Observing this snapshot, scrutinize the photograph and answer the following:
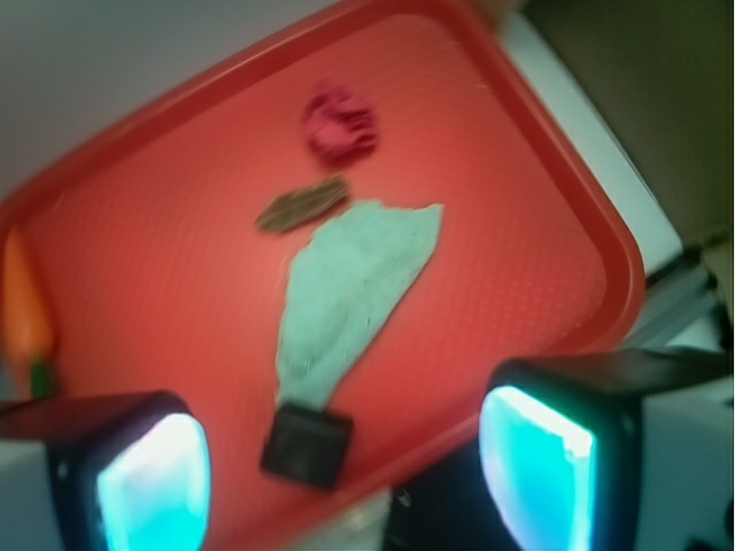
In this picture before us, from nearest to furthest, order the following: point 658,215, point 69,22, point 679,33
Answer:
point 679,33
point 69,22
point 658,215

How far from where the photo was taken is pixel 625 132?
0.851 ft

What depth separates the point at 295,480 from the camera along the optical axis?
8.72 inches

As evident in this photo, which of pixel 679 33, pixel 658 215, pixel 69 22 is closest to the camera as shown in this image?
pixel 679 33

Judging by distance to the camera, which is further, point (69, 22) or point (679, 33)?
point (69, 22)

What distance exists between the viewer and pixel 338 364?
24.1 centimetres

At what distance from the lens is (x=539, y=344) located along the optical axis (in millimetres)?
245

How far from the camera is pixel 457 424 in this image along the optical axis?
231 millimetres

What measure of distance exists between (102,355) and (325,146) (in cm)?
20.8

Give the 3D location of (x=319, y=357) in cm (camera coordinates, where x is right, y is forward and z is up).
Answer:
(-1.9, 24.3, -4.9)

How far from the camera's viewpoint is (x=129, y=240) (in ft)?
0.867

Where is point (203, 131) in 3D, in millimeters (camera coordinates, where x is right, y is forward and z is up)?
(-107, 273, 110)

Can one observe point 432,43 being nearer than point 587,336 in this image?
No

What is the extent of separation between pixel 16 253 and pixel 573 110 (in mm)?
424

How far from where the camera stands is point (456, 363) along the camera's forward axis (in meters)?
0.245

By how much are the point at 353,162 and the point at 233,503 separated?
24.2 cm

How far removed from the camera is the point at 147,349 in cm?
25.4

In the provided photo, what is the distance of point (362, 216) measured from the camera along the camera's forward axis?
0.257 metres

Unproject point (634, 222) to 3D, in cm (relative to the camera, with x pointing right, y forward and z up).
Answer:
(20.5, 26.0, 4.2)

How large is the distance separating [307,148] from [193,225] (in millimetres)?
97

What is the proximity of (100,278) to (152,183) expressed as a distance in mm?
77

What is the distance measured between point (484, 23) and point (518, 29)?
38 mm

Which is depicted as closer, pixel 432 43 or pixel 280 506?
pixel 280 506
